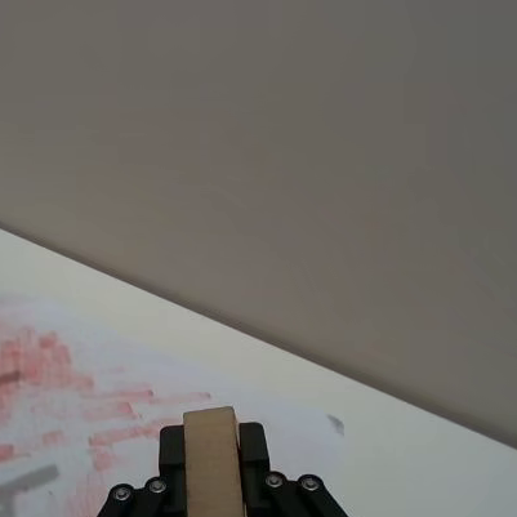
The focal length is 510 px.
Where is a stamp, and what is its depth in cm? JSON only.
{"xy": [213, 504], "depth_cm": 14.8}
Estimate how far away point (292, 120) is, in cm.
29.9
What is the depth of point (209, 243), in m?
0.380
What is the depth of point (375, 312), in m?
0.331
